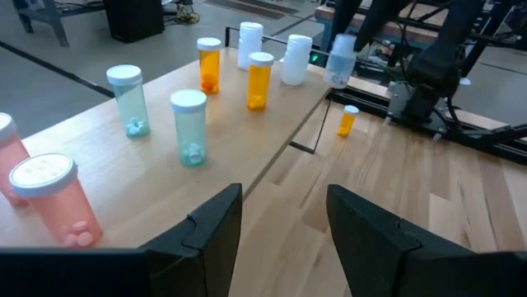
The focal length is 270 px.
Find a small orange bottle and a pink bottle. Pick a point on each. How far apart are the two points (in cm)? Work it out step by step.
Small orange bottle: pixel (350, 110), depth ≈ 51.8 cm
Pink bottle: pixel (43, 177), depth ≈ 12.6 cm
Offset in the image plane ≈ 28.6 cm
Depth offset = 51.8 - 12.6 = 39.2 cm
Total distance = sqrt(offset in the image plane^2 + depth offset^2) = sqrt(28.6^2 + 39.2^2) = 48.5 cm
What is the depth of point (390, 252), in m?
0.064
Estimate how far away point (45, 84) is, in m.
2.131
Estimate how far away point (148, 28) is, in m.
3.089
